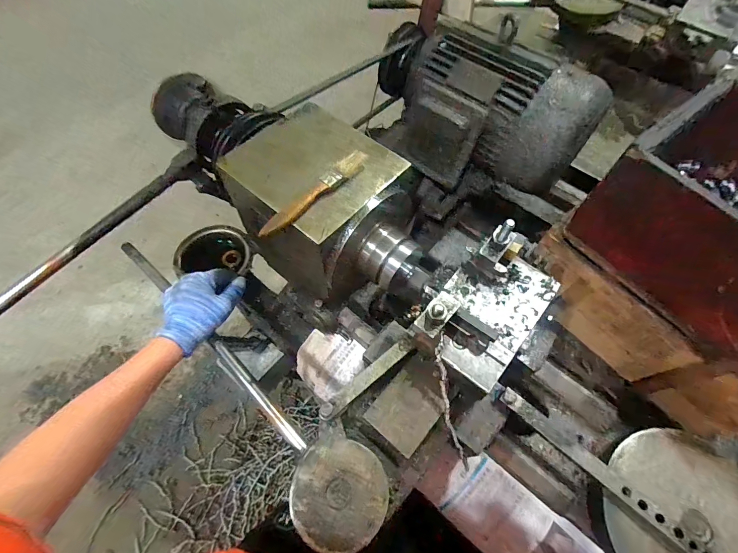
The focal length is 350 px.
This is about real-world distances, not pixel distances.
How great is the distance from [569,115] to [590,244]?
18.8cm

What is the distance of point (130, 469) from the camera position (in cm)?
113.9

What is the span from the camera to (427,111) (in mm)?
567

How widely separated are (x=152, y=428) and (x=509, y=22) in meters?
1.464

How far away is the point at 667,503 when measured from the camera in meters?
0.384

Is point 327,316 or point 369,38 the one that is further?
point 369,38

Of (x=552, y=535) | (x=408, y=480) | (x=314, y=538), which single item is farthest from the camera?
(x=552, y=535)

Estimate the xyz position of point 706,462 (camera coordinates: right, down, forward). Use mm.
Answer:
(389, 215, 410)

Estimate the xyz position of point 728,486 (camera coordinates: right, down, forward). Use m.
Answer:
(0.406, 0.238, 0.401)

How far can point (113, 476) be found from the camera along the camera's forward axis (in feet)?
3.681

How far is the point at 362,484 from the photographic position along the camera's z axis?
1.199 ft

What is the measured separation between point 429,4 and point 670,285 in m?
0.730

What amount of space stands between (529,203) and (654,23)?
614 millimetres

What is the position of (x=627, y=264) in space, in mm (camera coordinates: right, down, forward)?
(343, -16, 471)

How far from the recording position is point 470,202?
0.784 meters

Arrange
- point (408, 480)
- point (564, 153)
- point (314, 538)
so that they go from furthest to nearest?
point (564, 153) → point (408, 480) → point (314, 538)

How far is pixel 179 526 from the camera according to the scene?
1.076m

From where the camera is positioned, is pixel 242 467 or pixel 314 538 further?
pixel 242 467

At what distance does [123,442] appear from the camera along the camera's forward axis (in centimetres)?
115.3

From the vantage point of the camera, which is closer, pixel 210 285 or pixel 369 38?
pixel 210 285

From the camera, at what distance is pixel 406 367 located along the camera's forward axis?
0.435m

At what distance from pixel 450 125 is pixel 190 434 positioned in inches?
48.90

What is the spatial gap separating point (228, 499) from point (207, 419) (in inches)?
10.43
